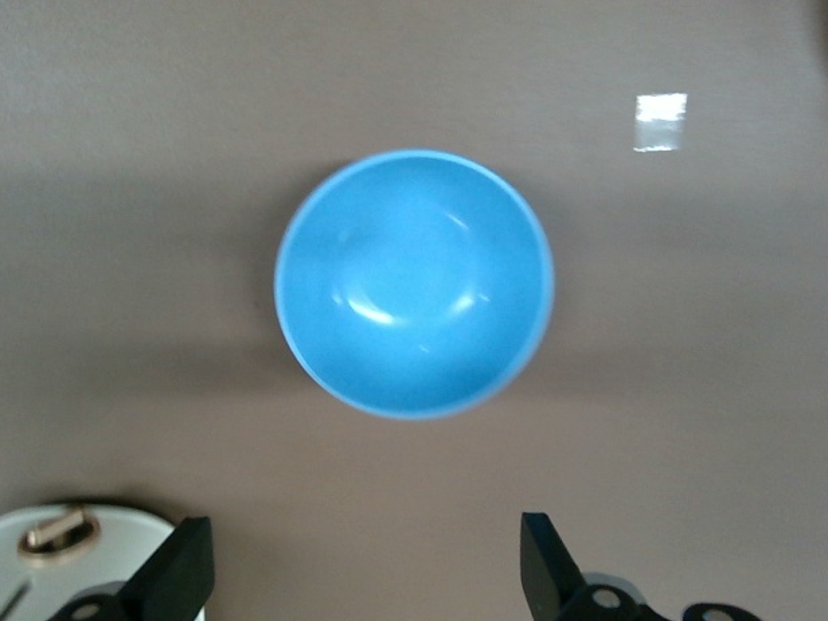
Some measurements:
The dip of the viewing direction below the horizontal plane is 72°.
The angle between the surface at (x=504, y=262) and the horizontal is 57°.
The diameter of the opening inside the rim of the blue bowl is 12.6 centimeters.
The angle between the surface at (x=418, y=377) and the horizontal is 57°.
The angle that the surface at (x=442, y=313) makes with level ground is 17°.
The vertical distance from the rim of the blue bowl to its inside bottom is 4.5 centimeters.
